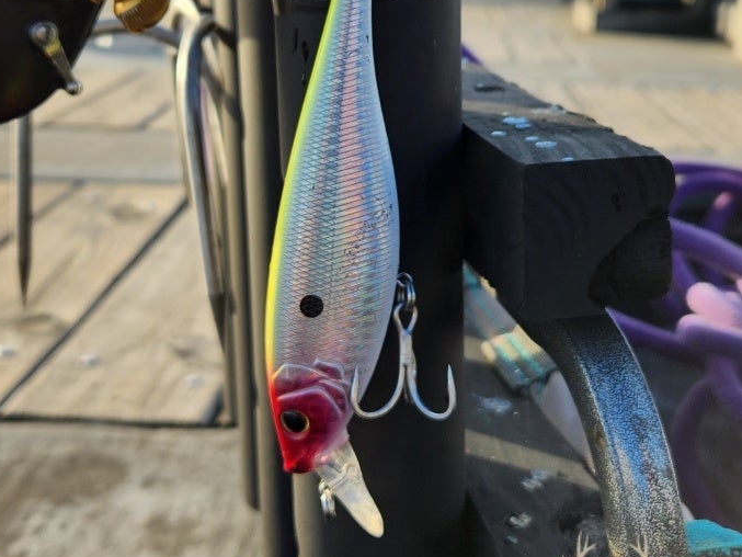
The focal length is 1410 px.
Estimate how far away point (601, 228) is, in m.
0.272
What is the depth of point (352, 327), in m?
0.264
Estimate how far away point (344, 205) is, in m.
0.262
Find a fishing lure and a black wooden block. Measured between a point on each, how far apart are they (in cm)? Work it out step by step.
Fishing lure: at (339, 227), depth ≈ 26.1 cm
Black wooden block: at (560, 206), depth ≈ 26.9 cm
Offset across the image ≈ 4.2 cm
Depth offset = 26.9 − 26.1 = 0.8 cm
Total distance = √(offset across the image² + depth offset²) = √(4.2² + 0.8²) = 4.3 cm
